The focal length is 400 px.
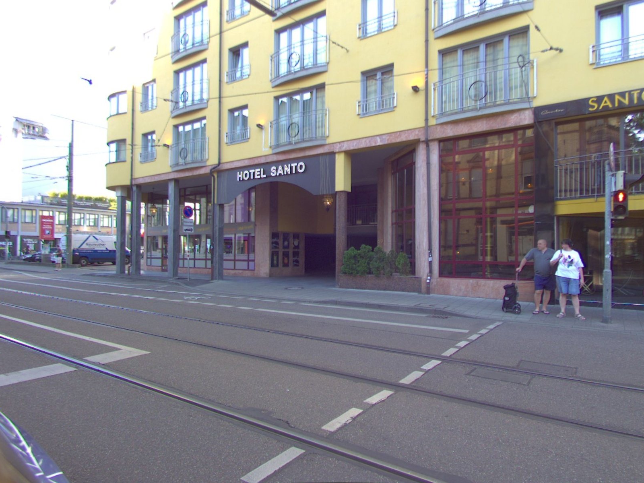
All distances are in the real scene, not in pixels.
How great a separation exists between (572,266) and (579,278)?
12.1 inches

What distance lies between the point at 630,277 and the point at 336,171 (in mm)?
16358

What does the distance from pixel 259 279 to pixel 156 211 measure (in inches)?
359

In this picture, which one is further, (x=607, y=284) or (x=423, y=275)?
(x=423, y=275)

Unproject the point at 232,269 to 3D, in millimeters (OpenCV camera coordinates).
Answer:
(-4835, 1448, 22087)

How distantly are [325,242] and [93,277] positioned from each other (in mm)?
15926

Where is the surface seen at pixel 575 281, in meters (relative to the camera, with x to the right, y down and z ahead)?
(5.70, 0.87, 8.76)

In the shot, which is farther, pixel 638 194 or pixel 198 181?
pixel 198 181

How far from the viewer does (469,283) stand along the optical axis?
11.9m

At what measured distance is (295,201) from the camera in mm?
22408

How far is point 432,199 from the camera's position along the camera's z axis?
41.5ft

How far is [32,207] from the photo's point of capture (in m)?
49.0

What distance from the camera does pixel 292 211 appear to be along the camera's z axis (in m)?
22.2

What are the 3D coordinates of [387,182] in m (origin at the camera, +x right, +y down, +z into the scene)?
(2.60, -2.29, 15.87)

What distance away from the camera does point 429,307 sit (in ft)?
33.5

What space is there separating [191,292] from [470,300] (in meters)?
10.3

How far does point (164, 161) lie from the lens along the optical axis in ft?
69.4

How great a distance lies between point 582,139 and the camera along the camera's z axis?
34.7 ft

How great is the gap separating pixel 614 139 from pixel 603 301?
4.12m

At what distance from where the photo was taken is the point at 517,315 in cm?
941

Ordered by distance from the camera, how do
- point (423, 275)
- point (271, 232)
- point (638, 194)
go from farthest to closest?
1. point (271, 232)
2. point (423, 275)
3. point (638, 194)

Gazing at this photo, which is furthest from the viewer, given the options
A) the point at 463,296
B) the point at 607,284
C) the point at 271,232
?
the point at 271,232

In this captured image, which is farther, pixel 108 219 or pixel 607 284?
pixel 108 219
